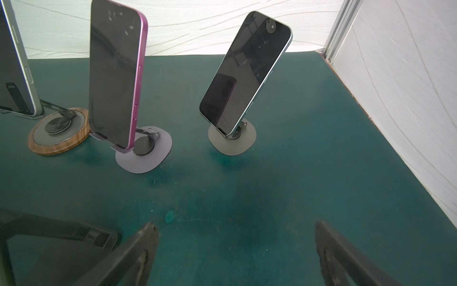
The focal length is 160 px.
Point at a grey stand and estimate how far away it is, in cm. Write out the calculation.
Pixel: (232, 146)
Edges: (211, 142), (256, 134)
Apparent size = sqrt((256 - 211)^2 + (142 - 134)^2) = 46 px
True size: about 8.3 cm
Distance from the camera = focal length * true size / apparent size = 160 * 8.3 / 46 = 28.9 cm
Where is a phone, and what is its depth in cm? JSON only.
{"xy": [262, 40], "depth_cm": 20.0}
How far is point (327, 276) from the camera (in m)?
0.082
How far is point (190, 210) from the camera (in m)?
0.219
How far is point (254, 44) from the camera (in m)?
0.205
